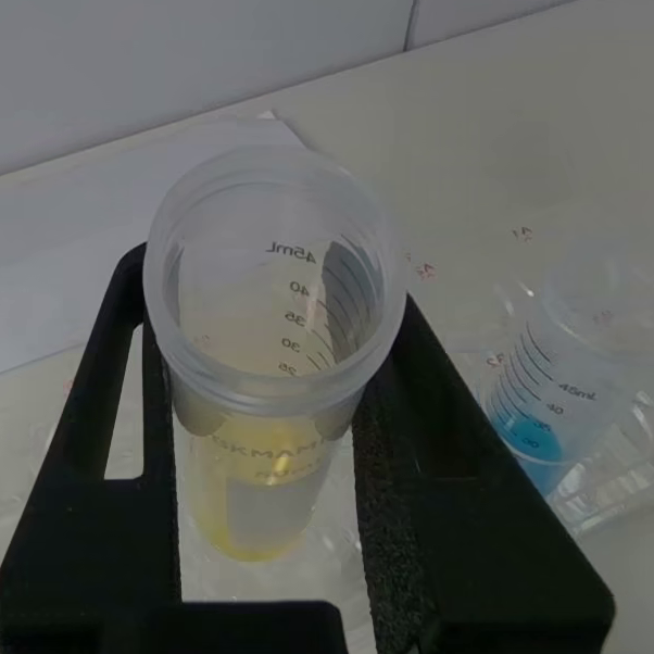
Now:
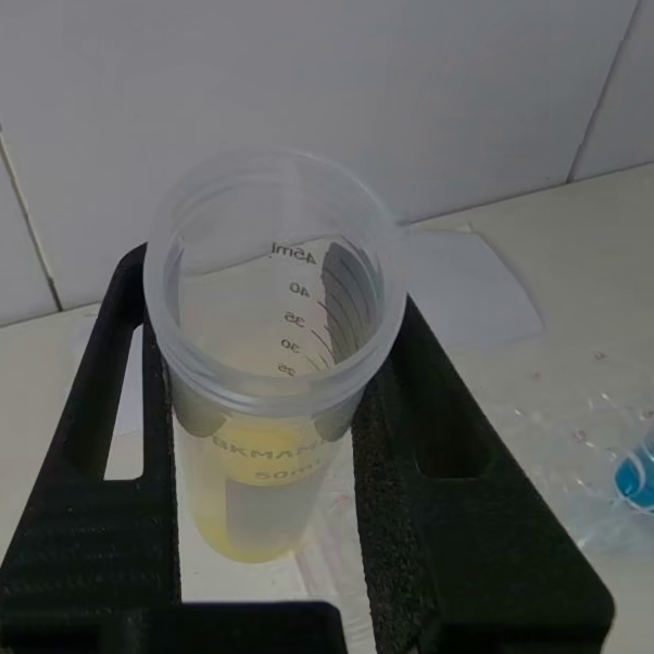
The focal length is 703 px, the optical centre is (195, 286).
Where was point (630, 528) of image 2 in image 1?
hidden
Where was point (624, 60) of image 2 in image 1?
out of view
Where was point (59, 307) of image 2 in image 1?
out of view
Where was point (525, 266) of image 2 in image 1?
[344, 160]
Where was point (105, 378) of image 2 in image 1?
on the gripper
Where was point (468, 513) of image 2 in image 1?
on the gripper
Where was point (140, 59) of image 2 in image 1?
out of view
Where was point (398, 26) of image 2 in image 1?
out of view
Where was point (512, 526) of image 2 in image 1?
on the gripper
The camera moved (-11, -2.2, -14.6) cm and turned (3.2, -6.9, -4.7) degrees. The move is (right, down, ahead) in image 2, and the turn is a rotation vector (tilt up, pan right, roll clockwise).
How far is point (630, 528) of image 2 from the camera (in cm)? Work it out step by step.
Match in image 1: hidden, so can't triangulate
Estimated depth ≈ 36.5 cm
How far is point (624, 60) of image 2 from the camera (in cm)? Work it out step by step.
Match in image 1: out of view, so can't triangulate
Estimated depth ≈ 46.7 cm
